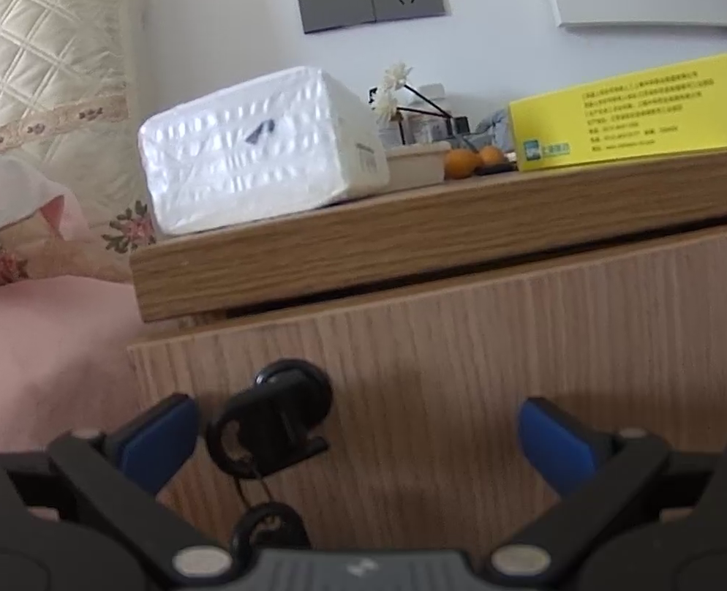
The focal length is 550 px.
sensor-to-surface at 300,448 distance ... 136 mm
the surface at 475,96 distance to camera ... 593 mm
est. distance the surface at 300,448 to the surface at 475,96 ... 551 mm
the surface at 344,175 camera depth ... 203 mm
camera depth of the surface at 628,196 ... 166 mm
